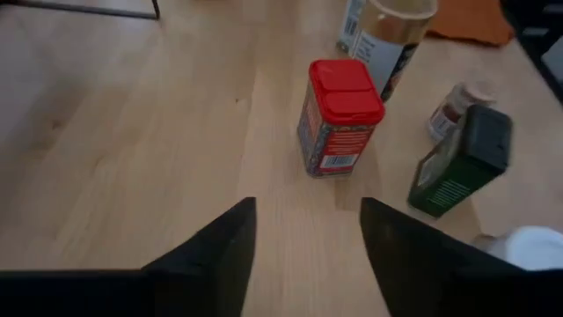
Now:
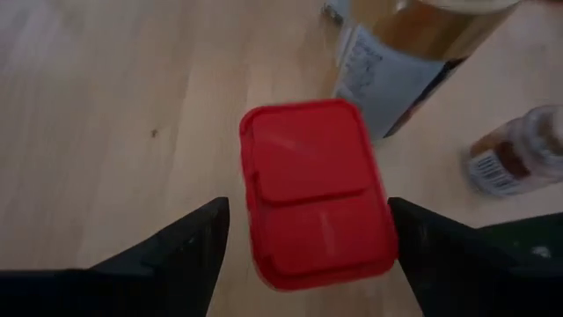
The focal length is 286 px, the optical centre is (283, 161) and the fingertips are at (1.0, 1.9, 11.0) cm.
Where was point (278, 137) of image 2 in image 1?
[329, 68]
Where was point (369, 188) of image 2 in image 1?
[371, 89]
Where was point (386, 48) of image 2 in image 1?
[376, 39]
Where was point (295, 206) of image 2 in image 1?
[338, 92]
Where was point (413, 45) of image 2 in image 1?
[389, 37]
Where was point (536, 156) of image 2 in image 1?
[461, 105]
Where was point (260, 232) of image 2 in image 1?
[323, 100]
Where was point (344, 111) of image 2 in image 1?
[358, 63]
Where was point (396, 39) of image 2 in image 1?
[381, 34]
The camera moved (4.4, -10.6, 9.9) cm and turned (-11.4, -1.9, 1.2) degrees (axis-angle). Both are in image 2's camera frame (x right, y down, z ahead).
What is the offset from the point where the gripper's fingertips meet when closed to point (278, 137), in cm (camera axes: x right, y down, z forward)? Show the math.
In image 1: (329, 68)
Lens distortion: small
Corrected for the turn = (329, 68) rotated by (11.4, 1.9, -1.2) degrees = (341, -2)
Disparity in y = -2 - 137 = -139 px
Pixels from centre = -2 - 161 = -163 px
Depth = (focal length · move down - pixels from centre · move ahead) / disparity = (286 · (-10.6) - (-163) · 9.9) / (-139) = (-3031.6 - (-1613.7)) / (-139) = -1417.9 / (-139) = 10.2 cm
Right of the camera = (x - centre x) · depth / focal length = (278 - 283) · 10.2 / 286 = -0.2 cm
Down from the camera = (y - centre y) · depth / focal length = (137 - 161) · 10.2 / 286 = -0.9 cm
From the fingertips = (right, down, depth) - fingertips = (-0.2, -0.9, 10.2) - (1.0, 1.9, 11.0) = (-1.2, -2.8, -0.8) cm
Between the fingers? no
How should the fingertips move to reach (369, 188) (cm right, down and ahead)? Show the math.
In image 1: (371, 89)
Lens distortion: small
Corrected for the turn = (371, 89) rotated by (11.4, 1.9, -1.2) degrees = (386, 21)
Disparity in y = 21 - 188 = -167 px
Pixels from centre = 21 - 161 = -140 px
Depth = (focal length · move down - pixels from centre · move ahead) / disparity = (286 · (-10.6) - (-140) · 9.9) / (-167) = (-3031.6 - (-1386)) / (-167) = -1645.6 / (-167) = 9.9 cm
Right of the camera = (x - centre x) · depth / focal length = (369 - 283) · 9.9 / 286 = 3.0 cm
Down from the camera = (y - centre y) · depth / focal length = (188 - 161) · 9.9 / 286 = 0.9 cm
From the fingertips = (right, down, depth) - fingertips = (3.0, 0.9, 9.9) - (1.0, 1.9, 11.0) = (2.0, -1.0, -1.1) cm
Between the fingers? maybe
